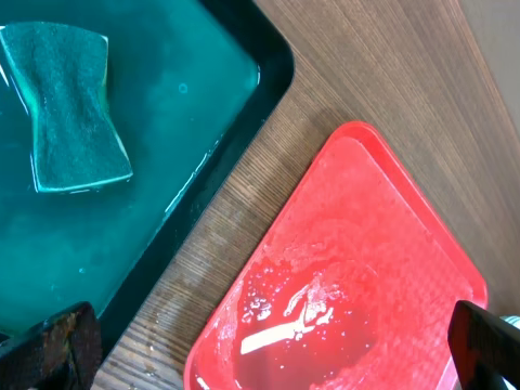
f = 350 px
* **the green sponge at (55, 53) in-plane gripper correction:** 11.7 cm to the left; 5.9 cm up
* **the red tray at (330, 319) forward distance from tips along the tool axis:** 19.9 cm
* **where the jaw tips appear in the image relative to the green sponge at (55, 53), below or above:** below
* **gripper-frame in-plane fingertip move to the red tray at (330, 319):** 5.8 cm to the right; 20.1 cm down
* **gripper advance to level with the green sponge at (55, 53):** 13.0 cm
